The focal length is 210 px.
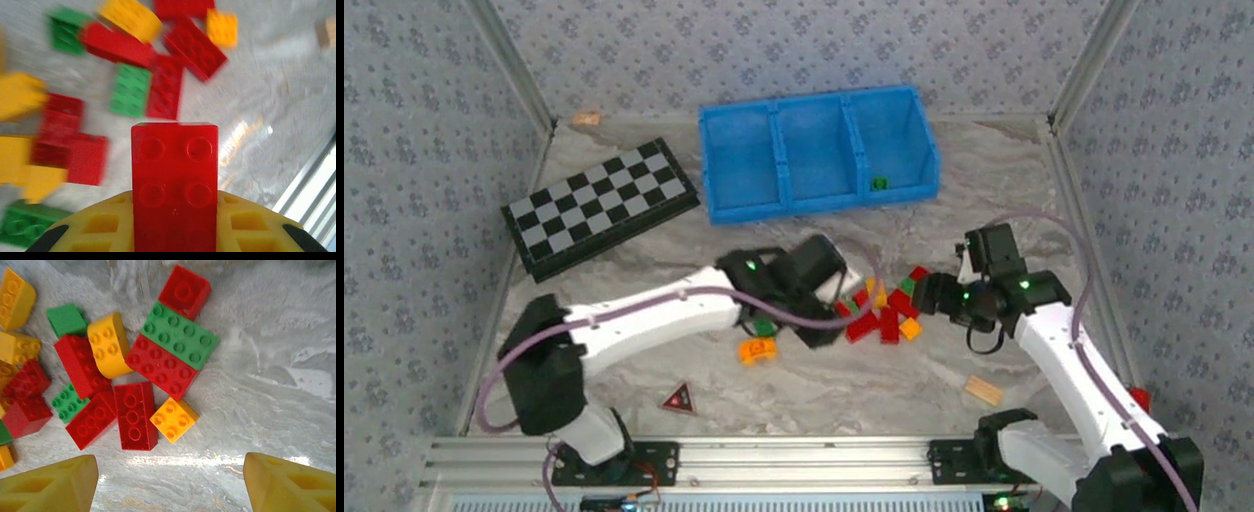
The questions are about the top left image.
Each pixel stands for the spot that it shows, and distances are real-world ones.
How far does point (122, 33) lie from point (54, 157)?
136mm

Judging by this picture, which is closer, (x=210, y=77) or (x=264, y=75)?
(x=210, y=77)

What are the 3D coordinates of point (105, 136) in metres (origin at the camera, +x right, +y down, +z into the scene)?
(-0.068, 0.011, 0.213)

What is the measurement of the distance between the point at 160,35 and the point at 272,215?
206 mm

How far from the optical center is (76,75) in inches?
8.26

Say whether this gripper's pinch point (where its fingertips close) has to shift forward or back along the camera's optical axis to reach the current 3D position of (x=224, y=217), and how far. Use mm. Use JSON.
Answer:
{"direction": "back", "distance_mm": 23}

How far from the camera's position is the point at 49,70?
206 mm

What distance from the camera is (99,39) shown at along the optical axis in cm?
18.3

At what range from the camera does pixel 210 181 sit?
7.2cm

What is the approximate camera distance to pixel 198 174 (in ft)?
0.237

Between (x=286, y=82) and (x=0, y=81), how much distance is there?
29.2 centimetres

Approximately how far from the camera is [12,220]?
0.181 m

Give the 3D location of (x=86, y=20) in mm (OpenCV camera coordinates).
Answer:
(-79, -100, 192)

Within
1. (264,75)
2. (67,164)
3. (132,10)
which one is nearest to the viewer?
(67,164)

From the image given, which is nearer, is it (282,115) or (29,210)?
(29,210)

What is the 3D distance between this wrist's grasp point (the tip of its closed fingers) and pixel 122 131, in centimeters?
13.8

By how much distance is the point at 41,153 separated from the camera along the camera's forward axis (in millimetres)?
186

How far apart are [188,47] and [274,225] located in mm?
183

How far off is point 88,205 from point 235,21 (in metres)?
0.246

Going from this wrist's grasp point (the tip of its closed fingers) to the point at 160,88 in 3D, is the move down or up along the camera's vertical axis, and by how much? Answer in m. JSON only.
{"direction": "up", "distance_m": 0.072}

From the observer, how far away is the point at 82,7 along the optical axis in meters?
0.211

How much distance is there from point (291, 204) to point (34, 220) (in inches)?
10.88

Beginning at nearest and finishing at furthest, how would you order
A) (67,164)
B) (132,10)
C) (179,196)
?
(179,196)
(67,164)
(132,10)

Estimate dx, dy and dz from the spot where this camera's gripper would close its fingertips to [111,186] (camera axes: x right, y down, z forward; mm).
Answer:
(-63, 27, 122)

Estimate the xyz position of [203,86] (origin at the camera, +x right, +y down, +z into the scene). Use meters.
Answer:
(0.036, -0.044, 0.230)

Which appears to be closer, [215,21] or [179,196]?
[179,196]

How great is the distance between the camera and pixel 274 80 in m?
0.244
